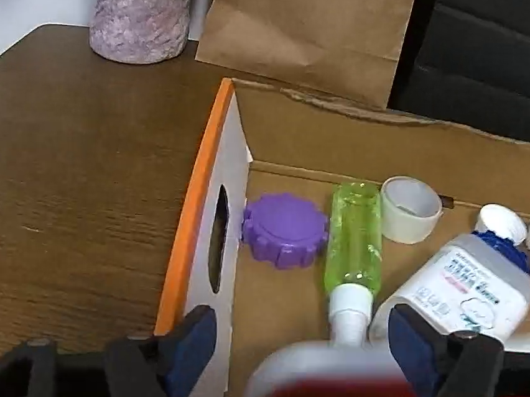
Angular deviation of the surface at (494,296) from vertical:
87°
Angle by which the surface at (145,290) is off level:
0°
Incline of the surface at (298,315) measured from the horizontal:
1°
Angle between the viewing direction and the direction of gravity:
50°
